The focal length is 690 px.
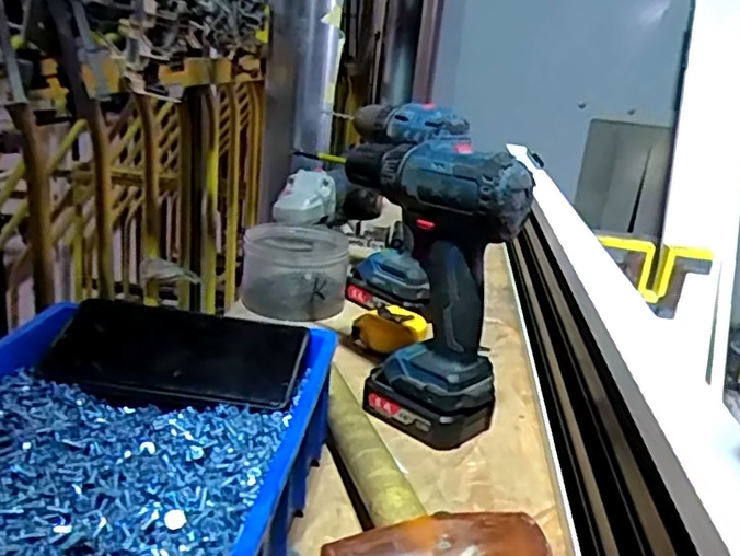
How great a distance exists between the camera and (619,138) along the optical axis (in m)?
2.030

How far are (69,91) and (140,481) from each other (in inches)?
17.41

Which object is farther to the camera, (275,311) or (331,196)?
(331,196)

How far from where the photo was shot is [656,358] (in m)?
1.959

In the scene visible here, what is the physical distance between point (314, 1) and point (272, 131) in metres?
0.211

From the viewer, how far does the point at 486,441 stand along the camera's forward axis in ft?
1.739

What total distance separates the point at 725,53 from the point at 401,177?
1687mm

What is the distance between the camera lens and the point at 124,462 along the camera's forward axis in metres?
0.359

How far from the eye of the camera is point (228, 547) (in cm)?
29.0

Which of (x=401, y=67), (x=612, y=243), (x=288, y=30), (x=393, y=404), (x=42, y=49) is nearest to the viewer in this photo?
(x=393, y=404)

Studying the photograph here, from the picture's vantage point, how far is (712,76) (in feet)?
5.911

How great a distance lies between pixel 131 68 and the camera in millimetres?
845

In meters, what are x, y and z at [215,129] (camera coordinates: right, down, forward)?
(-0.303, -0.290, 1.339)

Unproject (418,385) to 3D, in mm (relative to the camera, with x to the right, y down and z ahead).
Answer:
(36, 81, 512)

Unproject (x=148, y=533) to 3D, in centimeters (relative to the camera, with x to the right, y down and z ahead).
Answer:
(-9.7, 11.2, 30.0)

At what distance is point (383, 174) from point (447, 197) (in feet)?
0.203

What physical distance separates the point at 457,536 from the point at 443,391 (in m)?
0.182

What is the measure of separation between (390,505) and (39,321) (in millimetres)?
272

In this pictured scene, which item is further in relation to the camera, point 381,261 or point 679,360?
point 679,360

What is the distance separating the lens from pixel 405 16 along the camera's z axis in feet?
8.110

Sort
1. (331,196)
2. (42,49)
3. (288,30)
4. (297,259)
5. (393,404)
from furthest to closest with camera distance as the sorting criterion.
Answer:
1. (288,30)
2. (331,196)
3. (297,259)
4. (42,49)
5. (393,404)

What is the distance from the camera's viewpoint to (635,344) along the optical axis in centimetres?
198.4
